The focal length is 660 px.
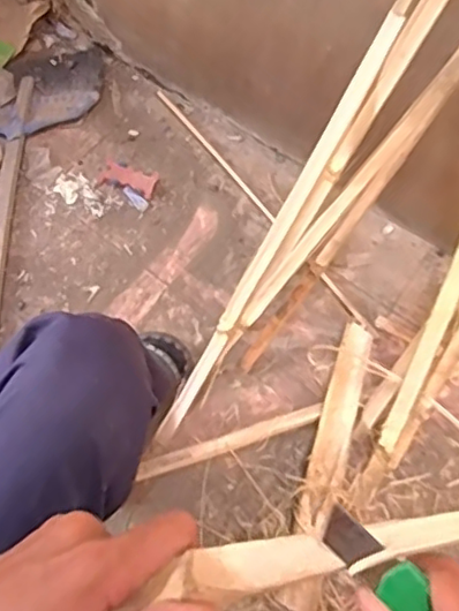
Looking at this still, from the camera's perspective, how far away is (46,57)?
4.191 feet

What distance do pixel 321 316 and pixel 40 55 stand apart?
770 millimetres

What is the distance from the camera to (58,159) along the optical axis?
46.53 inches

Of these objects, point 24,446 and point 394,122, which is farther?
point 394,122

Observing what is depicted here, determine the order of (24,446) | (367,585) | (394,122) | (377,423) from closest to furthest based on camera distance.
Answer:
1. (367,585)
2. (24,446)
3. (394,122)
4. (377,423)

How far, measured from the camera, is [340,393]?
1027 millimetres

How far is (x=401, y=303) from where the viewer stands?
114.0 centimetres

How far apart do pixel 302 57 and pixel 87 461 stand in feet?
2.51

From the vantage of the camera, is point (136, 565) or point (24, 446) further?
point (24, 446)

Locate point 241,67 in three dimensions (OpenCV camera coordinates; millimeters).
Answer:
(24, -419, 1124)

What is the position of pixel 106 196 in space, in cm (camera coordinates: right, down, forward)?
(-22.1, -19.6, 116.2)

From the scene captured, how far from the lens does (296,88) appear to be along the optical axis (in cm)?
106.9

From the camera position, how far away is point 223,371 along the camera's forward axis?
1.05 meters

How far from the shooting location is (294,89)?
3.522 ft

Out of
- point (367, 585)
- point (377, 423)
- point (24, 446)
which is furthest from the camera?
point (377, 423)

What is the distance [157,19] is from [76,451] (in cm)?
90.4

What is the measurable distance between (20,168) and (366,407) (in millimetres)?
701

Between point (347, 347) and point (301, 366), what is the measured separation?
7.7 cm

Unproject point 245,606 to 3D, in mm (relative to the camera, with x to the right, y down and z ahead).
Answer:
(12, 371, 935)

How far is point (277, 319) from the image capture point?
1.02m

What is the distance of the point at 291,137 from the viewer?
1.14 metres

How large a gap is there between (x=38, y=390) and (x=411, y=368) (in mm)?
569

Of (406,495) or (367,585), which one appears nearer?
(367,585)
